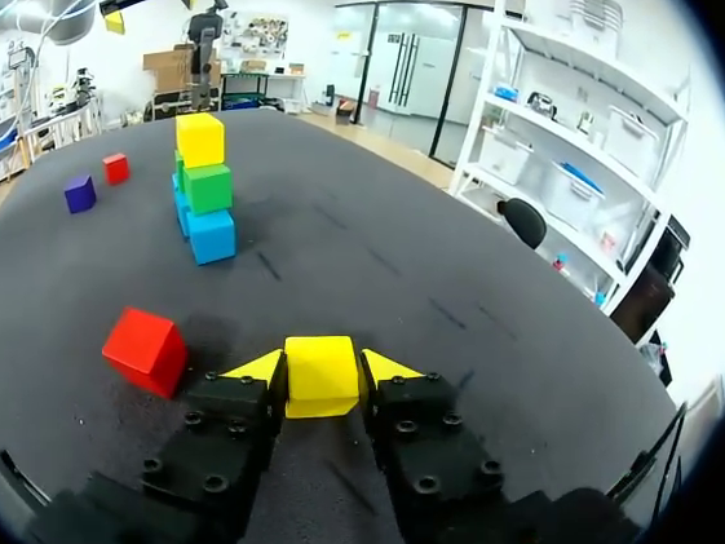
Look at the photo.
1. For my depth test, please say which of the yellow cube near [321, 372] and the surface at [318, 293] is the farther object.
The surface at [318, 293] lies farther out.
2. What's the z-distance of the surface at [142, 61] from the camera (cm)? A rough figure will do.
Roughly 187 cm.
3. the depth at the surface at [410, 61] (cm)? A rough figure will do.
Estimated at 297 cm.
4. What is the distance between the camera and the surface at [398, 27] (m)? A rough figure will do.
I'd estimate 2.76 m.
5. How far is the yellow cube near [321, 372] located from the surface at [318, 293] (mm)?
Estimated: 81 mm.
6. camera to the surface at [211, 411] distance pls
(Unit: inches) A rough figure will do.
It's about 2 in away.
